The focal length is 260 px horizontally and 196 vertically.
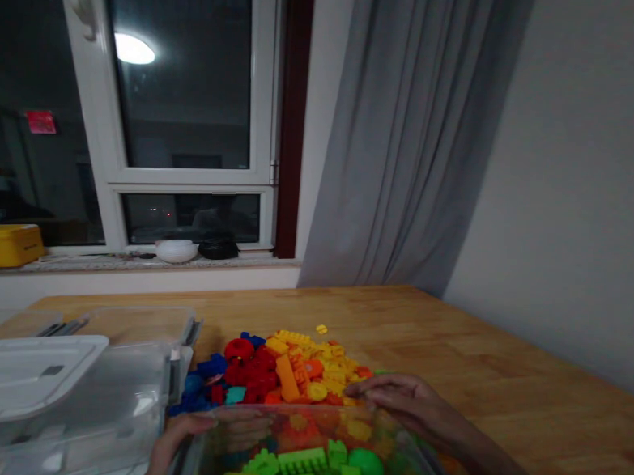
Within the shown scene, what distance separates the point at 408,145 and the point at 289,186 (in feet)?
1.209

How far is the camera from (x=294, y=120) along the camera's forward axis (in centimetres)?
78.9

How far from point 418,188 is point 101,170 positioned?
102.2cm

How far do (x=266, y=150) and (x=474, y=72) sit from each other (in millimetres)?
609

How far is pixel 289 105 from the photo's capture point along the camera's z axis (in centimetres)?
77.2

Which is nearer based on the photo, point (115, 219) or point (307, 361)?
point (307, 361)

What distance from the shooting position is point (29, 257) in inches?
24.69

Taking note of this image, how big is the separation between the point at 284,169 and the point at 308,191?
0.122 metres

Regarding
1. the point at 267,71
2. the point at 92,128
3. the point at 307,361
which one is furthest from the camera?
the point at 267,71

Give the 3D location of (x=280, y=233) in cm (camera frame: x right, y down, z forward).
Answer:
(-12.6, -1.8, 89.5)

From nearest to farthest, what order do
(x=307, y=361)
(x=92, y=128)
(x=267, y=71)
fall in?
1. (x=307, y=361)
2. (x=92, y=128)
3. (x=267, y=71)

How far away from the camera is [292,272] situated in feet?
3.087

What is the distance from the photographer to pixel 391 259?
1001mm

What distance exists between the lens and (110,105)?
67.8cm

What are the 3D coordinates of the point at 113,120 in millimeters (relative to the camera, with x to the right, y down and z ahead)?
(-629, -498, 696)

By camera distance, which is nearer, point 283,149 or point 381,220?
point 283,149

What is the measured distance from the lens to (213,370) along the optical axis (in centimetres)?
47.0

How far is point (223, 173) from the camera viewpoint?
2.791 ft

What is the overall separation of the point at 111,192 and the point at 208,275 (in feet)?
1.634

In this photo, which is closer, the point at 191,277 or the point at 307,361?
the point at 307,361

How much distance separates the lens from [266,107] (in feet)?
2.814

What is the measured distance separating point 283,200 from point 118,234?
0.609 m

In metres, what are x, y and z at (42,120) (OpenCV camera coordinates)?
(-0.862, -0.506, 0.652)
